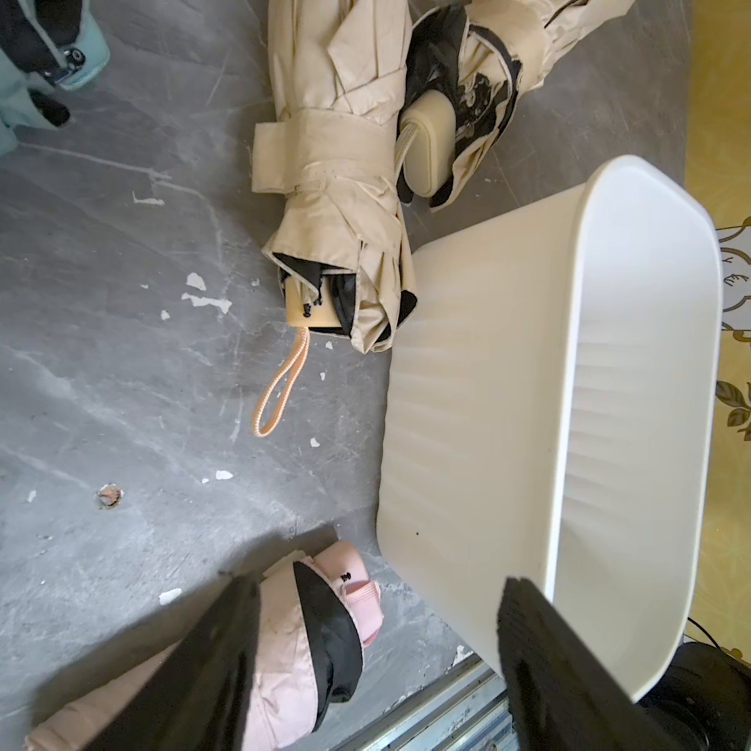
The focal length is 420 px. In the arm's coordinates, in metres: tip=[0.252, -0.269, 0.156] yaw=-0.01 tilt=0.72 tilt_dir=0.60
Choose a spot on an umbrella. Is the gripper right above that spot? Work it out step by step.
Umbrella: at (485, 48)
Going straight down, the gripper lands at: (204, 450)
Offset right in the image ≈ 0.148 m
Offset up in the image ≈ 0.208 m
Image right, in the arm's axes = (cos(yaw), sin(yaw)) = (cos(-0.01), sin(-0.01)) = (1.000, -0.010)
Image up, in the arm's axes = (-sin(yaw), cos(yaw)) = (0.010, 1.000)
Move = offset right × image right + offset up × image up = 0.148 × (1.000, -0.010) + 0.208 × (0.010, 1.000) = (0.150, 0.207) m
New position = tip + move = (0.252, -0.269) + (0.150, 0.207) = (0.402, -0.062) m
Length of the move = √(0.150² + 0.207²) = 0.256 m
Lined up (within 0.02 m)? 0.256 ≥ 0.02, so no
